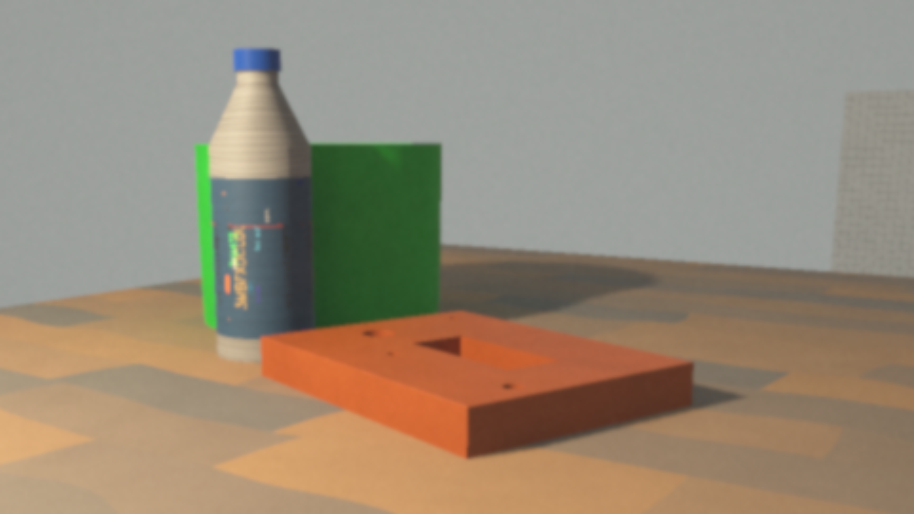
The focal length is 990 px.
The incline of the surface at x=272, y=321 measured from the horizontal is 90°.
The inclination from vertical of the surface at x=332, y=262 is 1°.
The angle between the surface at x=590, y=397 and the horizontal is 90°.
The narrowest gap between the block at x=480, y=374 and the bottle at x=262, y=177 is 27 millimetres.
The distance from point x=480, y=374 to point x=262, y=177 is 207 millimetres.
